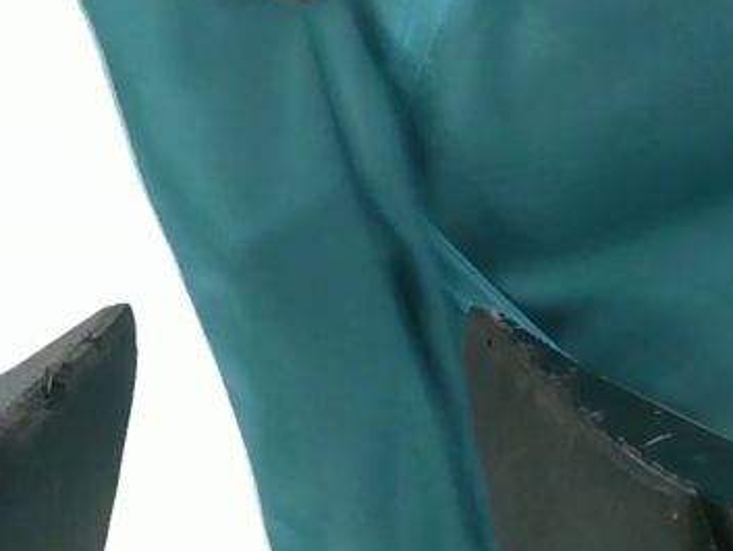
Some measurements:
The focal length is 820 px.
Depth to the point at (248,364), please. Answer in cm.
22 cm.
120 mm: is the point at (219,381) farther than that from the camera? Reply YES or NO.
YES.
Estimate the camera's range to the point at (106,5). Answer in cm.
21 cm.
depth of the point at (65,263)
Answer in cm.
23 cm.
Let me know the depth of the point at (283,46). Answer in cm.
20 cm.
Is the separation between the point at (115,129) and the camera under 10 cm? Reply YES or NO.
NO.
